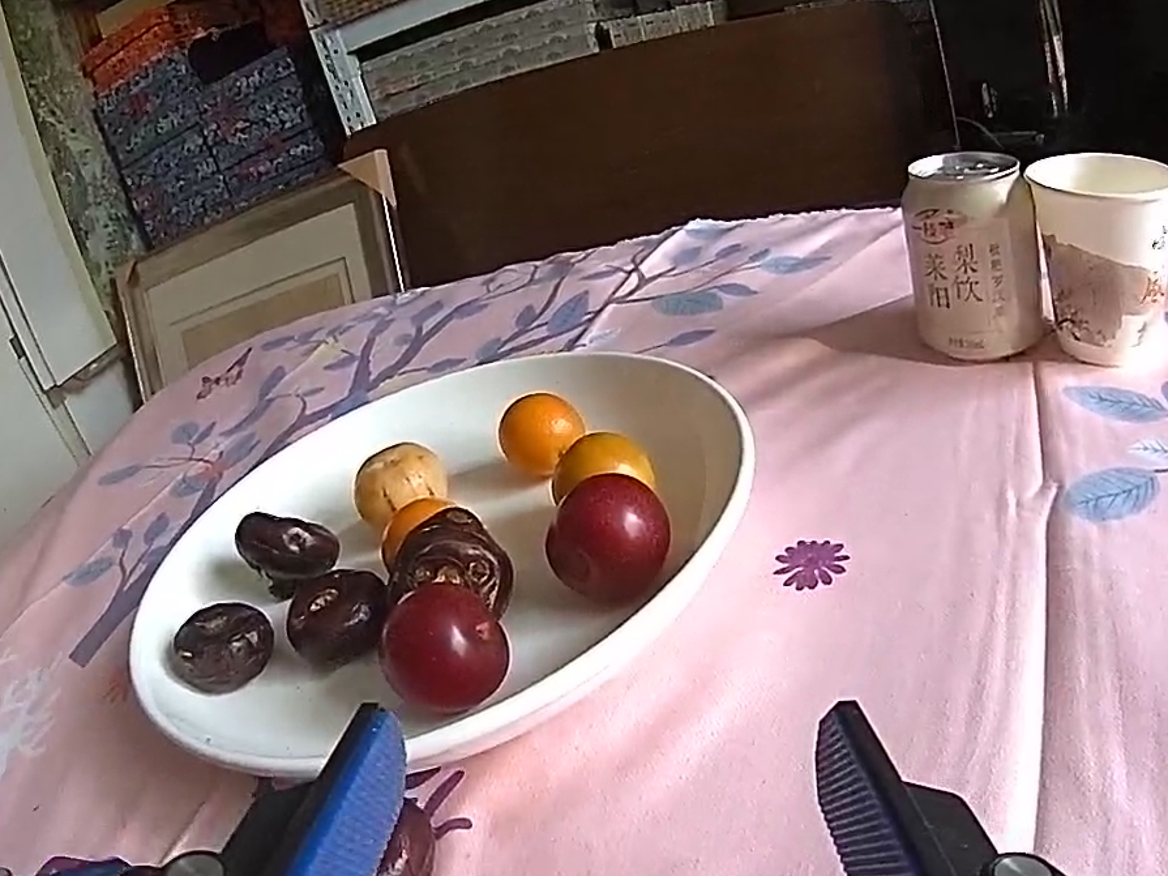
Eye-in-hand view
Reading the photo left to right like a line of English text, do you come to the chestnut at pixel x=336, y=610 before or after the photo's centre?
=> before
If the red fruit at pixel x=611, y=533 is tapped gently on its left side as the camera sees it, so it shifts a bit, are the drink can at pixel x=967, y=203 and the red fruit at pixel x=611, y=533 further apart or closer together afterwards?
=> closer together
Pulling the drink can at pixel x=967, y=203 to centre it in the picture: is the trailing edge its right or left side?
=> right
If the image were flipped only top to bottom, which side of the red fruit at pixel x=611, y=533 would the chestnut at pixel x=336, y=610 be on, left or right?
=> left
